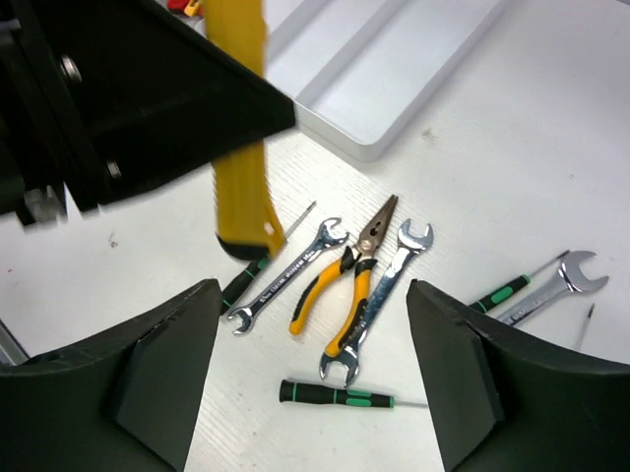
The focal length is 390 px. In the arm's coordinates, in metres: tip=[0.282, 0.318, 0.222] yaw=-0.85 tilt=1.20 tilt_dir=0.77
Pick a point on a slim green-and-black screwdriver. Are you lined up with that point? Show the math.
Slim green-and-black screwdriver: pixel (335, 396)
Spot straight below the gripper: (345, 334)
Gap right in the image ≈ -0.011 m
Gap up in the image ≈ -0.050 m
Image right, in the arm's axes = (cos(yaw), sin(yaw)) = (cos(-0.85), sin(-0.85)) = (0.660, -0.751)
Image up, in the arm's axes = (-sin(yaw), cos(yaw)) = (0.751, 0.660)
Move = gap right · image right + gap up · image up = -0.011 · (0.660, -0.751) + (-0.050) · (0.751, 0.660) = (-0.045, -0.025) m
New position = tip + move = (0.282, 0.318) + (-0.045, -0.025) = (0.237, 0.293) m
Length of the move = √((-0.045)² + (-0.025)²) = 0.051 m
Lined up (within 0.02 m)? 0.051 ≥ 0.02, so no
